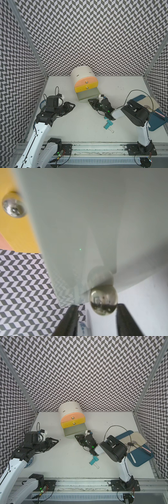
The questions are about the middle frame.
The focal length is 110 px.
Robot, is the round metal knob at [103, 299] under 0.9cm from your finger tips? no
